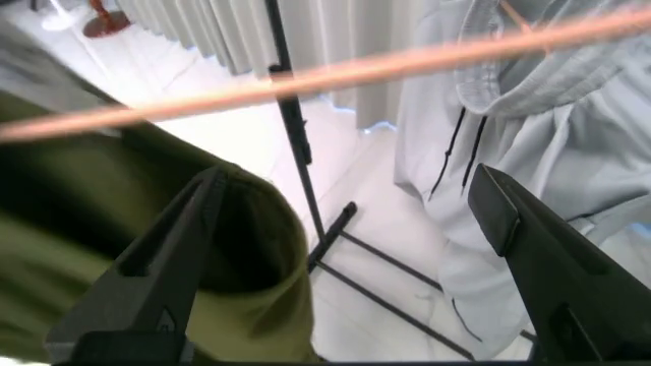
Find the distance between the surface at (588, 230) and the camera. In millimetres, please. That's 287 millimetres.
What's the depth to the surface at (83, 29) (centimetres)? About 255.3 centimetres from the camera.
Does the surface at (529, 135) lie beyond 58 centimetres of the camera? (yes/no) no
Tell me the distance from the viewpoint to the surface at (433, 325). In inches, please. The surface at (433, 325) sits about 40.2 inches away.
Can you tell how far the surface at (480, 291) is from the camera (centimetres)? About 52.8 centimetres.
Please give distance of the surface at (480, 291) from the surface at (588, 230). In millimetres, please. Looks like 277 millimetres.
